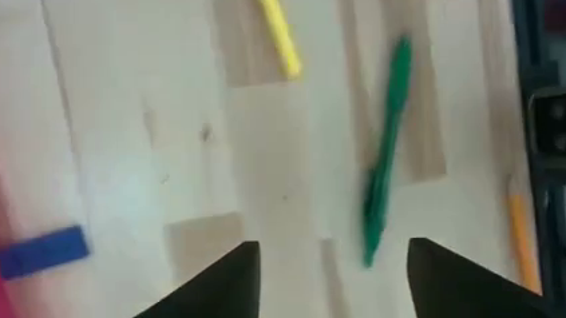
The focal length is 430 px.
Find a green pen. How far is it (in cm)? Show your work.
Position in the image: (386, 151)
Edge pixels: (365, 266), (404, 34)
Size in the image = sqrt((404 - 365)^2 + (266 - 34)^2) = 235 px
Actual size: about 14.1 cm
Distance = focal length * actual size / size in the image = 430 * 14.1 / 235 = 25.8 cm
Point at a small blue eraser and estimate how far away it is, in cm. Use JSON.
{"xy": [40, 250], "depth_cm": 24.9}
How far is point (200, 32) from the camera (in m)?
0.25
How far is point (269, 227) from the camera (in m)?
0.26
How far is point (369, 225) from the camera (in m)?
0.26
